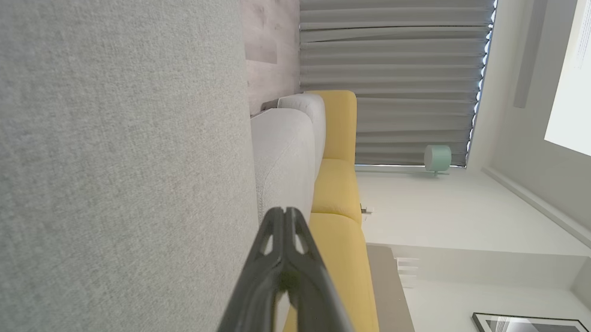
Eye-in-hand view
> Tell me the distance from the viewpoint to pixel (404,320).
136.1 cm
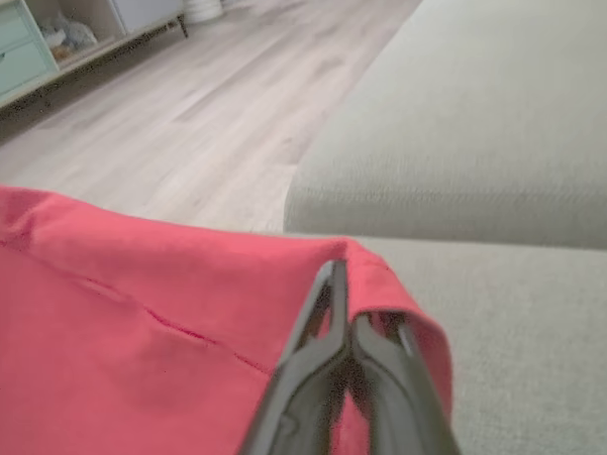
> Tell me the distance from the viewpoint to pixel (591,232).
45.0 cm
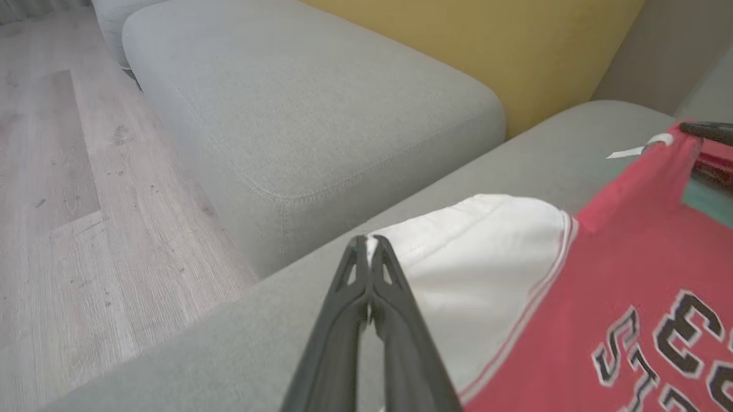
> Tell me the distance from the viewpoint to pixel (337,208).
43.3 cm
